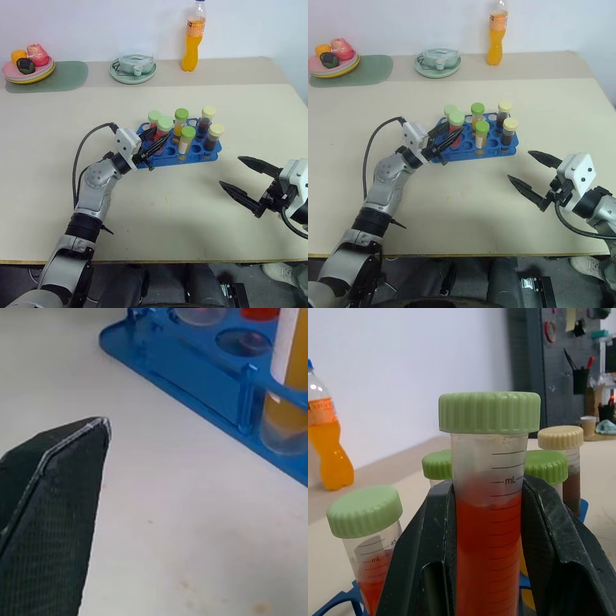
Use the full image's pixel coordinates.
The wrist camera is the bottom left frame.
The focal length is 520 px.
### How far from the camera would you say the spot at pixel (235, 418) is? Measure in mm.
257 mm

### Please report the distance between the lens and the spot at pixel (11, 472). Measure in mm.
75 mm

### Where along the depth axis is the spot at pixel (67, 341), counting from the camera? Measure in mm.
329 mm

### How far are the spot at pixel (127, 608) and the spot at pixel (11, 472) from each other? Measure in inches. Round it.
6 in

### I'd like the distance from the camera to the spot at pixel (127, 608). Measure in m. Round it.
0.21 m

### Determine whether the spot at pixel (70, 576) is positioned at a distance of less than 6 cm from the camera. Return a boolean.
false

